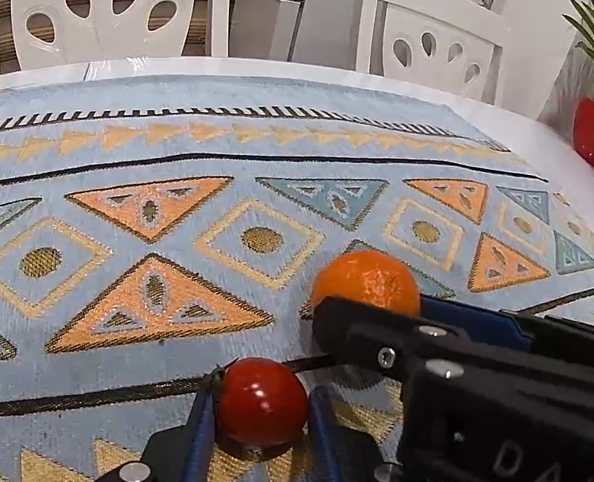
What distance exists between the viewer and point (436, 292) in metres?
0.190

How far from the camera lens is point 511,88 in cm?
74.5

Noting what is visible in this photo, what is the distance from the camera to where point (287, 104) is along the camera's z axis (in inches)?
12.59

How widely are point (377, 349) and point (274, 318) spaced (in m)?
0.063

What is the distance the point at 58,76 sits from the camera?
1.078 ft

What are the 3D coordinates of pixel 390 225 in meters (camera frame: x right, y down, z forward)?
(0.052, -0.009, 0.217)

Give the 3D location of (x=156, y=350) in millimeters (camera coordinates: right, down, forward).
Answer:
(-50, 38, 130)

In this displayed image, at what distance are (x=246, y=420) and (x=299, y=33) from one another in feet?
3.574

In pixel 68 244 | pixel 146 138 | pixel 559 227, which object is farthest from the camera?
pixel 559 227

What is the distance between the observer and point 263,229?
188mm

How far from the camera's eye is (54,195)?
17.1cm

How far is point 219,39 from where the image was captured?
1.741 feet

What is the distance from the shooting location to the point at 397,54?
0.618m

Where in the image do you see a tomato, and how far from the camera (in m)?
(261,402), 0.105 m

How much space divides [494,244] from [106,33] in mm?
536

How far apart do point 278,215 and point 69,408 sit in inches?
5.15

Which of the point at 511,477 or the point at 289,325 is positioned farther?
the point at 289,325

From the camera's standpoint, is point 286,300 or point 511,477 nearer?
point 511,477
